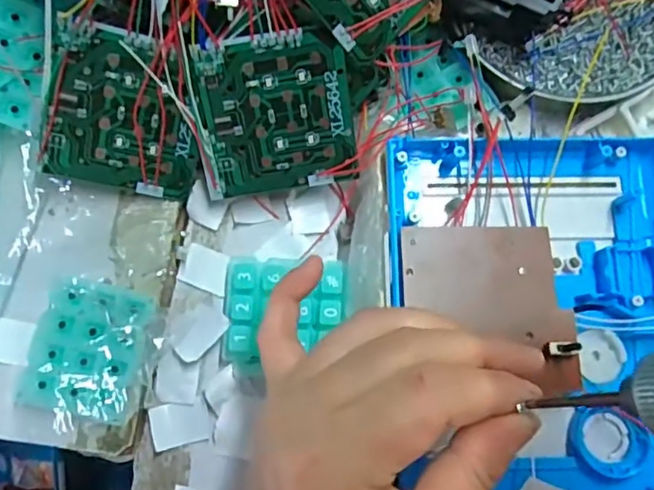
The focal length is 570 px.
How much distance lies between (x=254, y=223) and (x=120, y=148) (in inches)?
2.94

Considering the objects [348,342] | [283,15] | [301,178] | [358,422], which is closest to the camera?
[358,422]

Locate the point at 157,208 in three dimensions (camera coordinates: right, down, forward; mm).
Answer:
(-84, -18, 283)

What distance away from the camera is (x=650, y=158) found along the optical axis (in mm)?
269

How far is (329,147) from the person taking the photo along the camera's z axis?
0.898ft

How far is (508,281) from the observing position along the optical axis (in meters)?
0.256

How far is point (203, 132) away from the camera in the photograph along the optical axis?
267mm

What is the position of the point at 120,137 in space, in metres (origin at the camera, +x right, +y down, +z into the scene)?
(-0.096, -0.050, 0.265)

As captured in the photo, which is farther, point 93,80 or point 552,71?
point 552,71

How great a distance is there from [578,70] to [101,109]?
0.241m

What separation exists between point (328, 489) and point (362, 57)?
0.604 feet

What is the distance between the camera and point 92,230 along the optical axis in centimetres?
28.2

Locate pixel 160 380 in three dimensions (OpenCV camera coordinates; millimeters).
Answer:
(-81, 66, 278)

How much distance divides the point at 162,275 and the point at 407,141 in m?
0.134

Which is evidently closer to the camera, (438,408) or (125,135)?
(438,408)

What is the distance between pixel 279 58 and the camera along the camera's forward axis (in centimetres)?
25.6

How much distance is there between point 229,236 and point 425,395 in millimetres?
158

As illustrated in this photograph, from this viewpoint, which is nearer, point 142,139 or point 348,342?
point 348,342

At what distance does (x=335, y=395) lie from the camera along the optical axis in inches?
7.11

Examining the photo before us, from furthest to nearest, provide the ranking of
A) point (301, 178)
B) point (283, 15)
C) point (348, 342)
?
point (301, 178)
point (283, 15)
point (348, 342)

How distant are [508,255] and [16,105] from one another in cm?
24.3

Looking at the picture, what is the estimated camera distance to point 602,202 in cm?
27.4

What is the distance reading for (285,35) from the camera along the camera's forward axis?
0.826 ft
